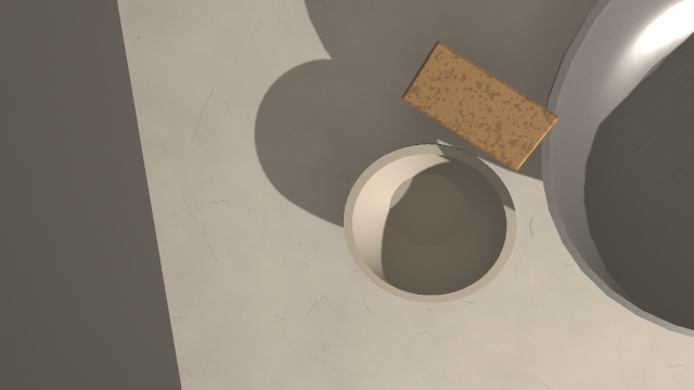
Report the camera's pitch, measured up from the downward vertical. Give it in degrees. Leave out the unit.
21
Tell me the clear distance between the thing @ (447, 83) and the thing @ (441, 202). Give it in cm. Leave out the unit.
1.1
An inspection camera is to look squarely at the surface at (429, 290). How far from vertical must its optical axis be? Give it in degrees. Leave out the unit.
76
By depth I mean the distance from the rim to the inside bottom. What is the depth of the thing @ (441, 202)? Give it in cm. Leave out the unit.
2.6
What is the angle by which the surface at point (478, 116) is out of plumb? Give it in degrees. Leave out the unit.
90
